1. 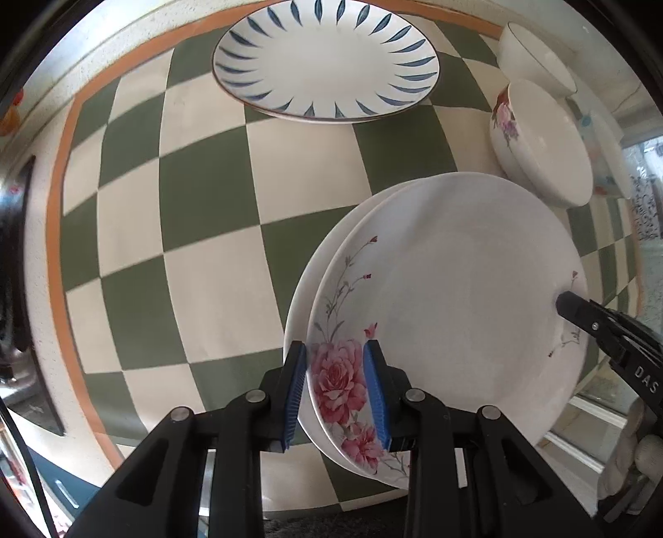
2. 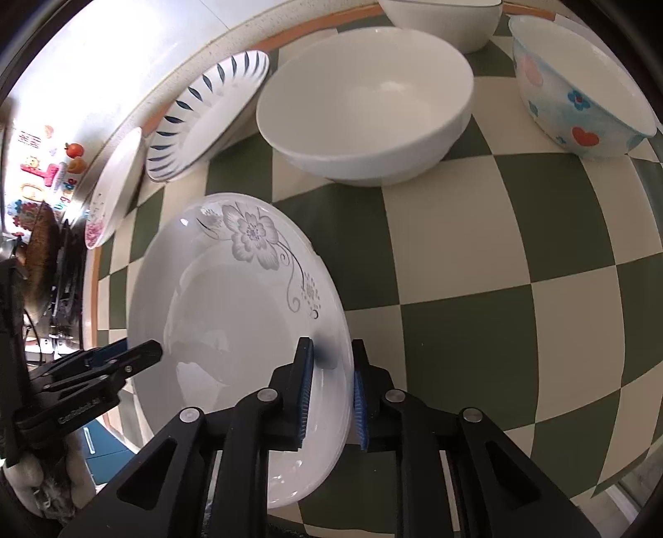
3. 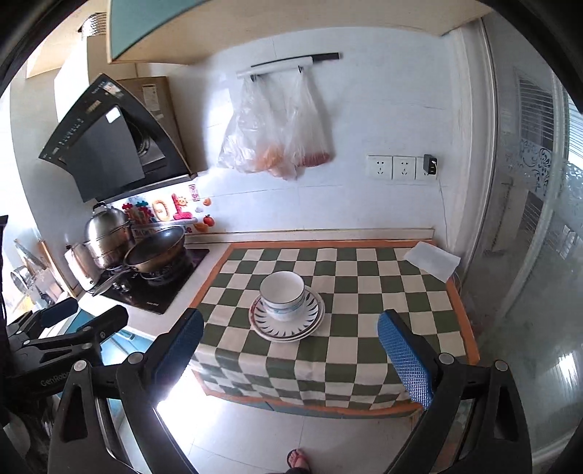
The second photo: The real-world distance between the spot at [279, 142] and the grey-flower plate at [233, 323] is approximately 11 cm.
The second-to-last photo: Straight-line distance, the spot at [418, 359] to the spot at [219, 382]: 13 cm.
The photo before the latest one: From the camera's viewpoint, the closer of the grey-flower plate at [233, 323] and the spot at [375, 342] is the spot at [375, 342].
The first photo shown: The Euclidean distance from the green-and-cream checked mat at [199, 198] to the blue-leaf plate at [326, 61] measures 15 cm.
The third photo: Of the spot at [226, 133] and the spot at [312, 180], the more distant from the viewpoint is the spot at [312, 180].
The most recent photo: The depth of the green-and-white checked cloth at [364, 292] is 63 cm.
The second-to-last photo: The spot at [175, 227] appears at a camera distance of 15 cm.
